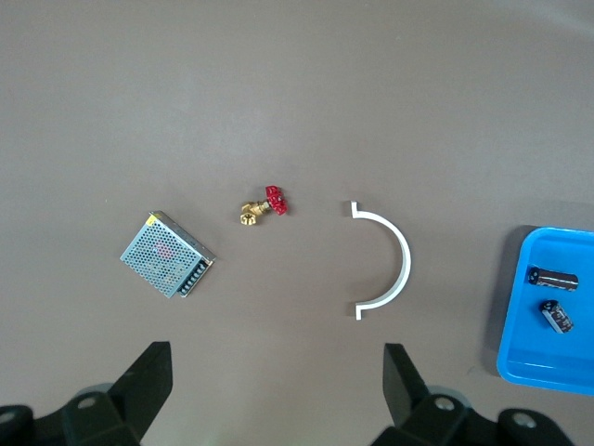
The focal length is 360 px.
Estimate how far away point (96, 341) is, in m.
0.674
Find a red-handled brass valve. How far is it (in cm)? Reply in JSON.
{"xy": [252, 209], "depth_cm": 58.6}
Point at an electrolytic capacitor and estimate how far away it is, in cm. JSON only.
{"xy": [551, 310], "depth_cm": 57.9}
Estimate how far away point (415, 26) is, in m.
0.554
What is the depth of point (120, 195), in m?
0.630
